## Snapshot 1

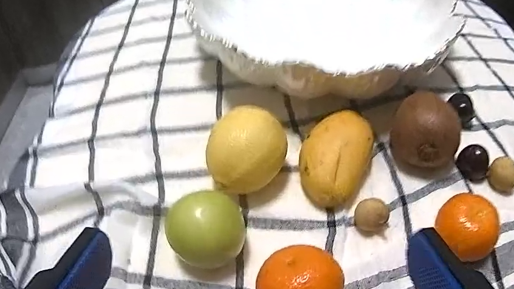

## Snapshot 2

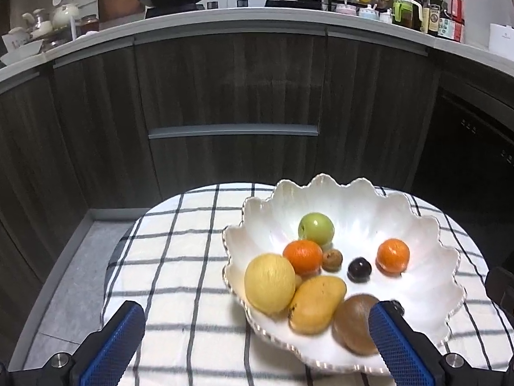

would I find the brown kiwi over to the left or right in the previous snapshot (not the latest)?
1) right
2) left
1)
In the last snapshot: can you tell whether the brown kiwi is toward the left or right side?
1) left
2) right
2)
